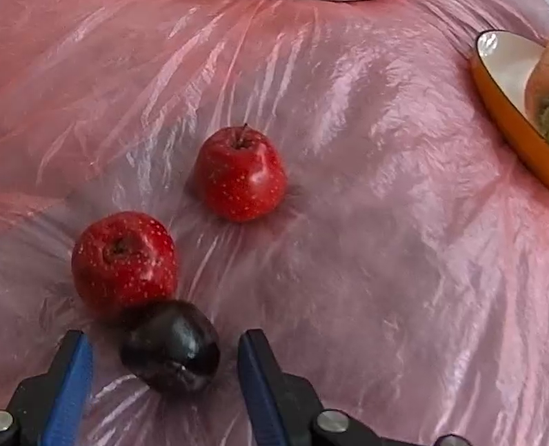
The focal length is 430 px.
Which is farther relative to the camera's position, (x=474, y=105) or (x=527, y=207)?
(x=474, y=105)

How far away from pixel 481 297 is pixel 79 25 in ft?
0.714

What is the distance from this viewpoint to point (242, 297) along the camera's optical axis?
13.4 cm

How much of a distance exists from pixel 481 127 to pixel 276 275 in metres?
0.149

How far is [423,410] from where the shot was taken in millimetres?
117

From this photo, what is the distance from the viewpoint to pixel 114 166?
149 millimetres

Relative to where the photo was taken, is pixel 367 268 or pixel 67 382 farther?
pixel 367 268

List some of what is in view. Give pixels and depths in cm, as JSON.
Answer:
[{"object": "pink plastic sheet", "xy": [417, 320], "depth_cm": 13.3}, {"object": "dark plum", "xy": [172, 346], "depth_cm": 10.8}]

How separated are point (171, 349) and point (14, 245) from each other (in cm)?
7.1

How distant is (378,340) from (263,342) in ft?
0.134

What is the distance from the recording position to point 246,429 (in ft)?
0.366

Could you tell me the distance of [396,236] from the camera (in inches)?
5.88

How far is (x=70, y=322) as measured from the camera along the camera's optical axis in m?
0.120

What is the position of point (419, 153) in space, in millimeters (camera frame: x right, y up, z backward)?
(65, 30, -176)

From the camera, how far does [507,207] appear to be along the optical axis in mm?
172

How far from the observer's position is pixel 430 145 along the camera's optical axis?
182mm

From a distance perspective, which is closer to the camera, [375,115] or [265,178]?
[265,178]

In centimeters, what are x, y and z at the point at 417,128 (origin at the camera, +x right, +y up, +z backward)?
(6.8, 4.3, -18.6)
